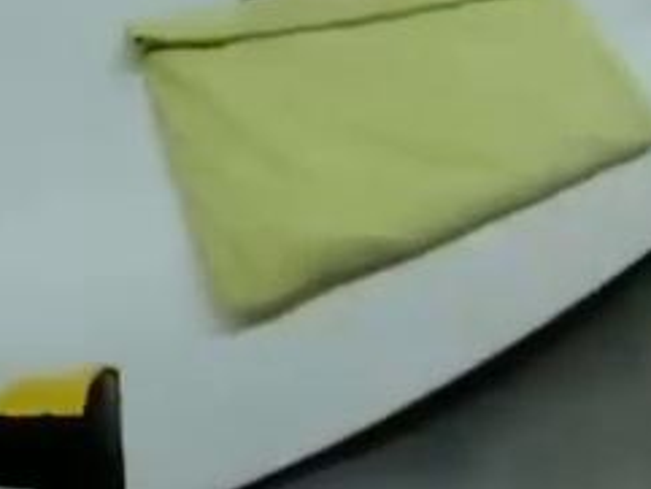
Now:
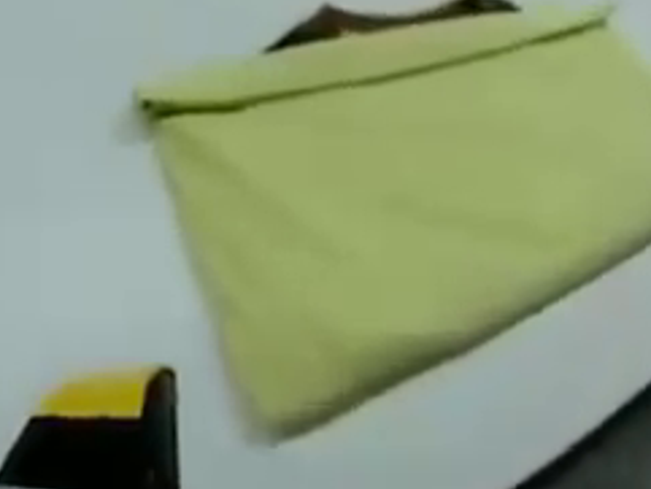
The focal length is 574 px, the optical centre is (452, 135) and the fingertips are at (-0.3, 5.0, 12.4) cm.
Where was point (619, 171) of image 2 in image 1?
[557, 113]
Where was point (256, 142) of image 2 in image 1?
[234, 76]
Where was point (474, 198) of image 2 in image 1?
[424, 128]
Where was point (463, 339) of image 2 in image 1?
[412, 246]
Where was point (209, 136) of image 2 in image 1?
[192, 70]
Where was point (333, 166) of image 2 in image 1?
[300, 96]
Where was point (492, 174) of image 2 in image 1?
[441, 109]
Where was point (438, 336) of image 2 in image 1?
[391, 242]
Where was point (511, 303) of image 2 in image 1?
[457, 219]
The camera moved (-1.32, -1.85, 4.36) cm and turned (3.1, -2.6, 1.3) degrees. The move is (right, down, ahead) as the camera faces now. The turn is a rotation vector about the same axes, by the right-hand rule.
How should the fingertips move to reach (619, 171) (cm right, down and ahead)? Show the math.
Match in image 1: (557, 113)
Lens distortion: too large to triangulate
Depth by eye ~ 36.1 cm
Right of the camera ~ 10.8 cm
Down from the camera ~ 2.3 cm
Offset = (right, down, depth) - fingertips = (10.8, 2.3, 36.1) - (-0.3, 5.0, 12.4) = (11.1, -2.7, 23.7) cm
Would the fingertips close on that exact spot? no
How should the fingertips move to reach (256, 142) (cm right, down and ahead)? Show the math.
Match in image 1: (234, 76)
Lens distortion: too large to triangulate
Depth by eye ~ 28.3 cm
Right of the camera ~ -10.1 cm
Down from the camera ~ 0.4 cm
Offset = (right, down, depth) - fingertips = (-10.1, 0.4, 28.3) - (-0.3, 5.0, 12.4) = (-9.8, -4.6, 15.9) cm
Would the fingertips close on that exact spot? no
